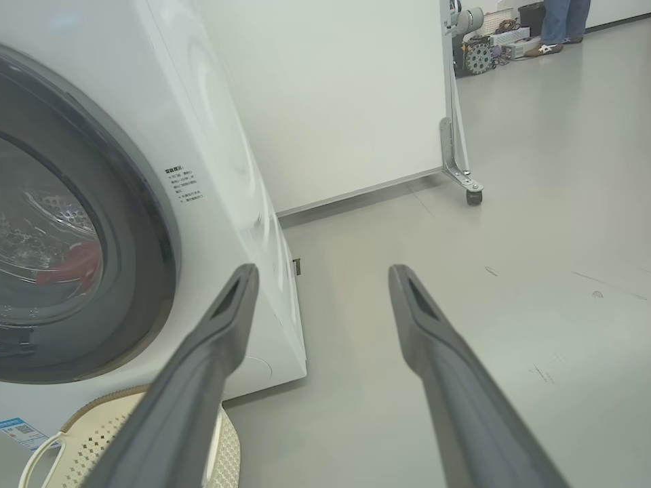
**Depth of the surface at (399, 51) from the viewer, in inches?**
34.6 inches

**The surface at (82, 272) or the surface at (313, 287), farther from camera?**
The surface at (313, 287)

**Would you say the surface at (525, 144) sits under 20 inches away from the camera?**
No

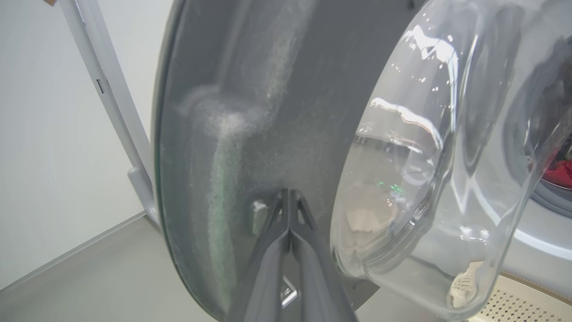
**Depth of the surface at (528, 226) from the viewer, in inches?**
14.7 inches

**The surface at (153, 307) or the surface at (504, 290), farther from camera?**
The surface at (153, 307)

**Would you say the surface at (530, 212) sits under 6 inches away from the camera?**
No

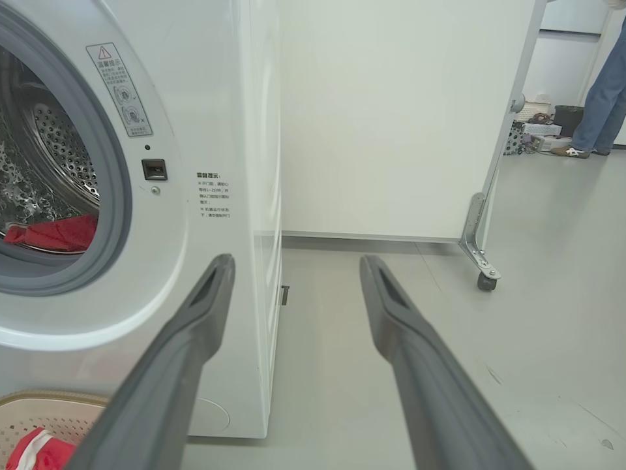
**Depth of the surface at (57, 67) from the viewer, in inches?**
9.4 inches

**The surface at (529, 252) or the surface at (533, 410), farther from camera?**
The surface at (529, 252)

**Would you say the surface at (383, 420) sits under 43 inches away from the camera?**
Yes

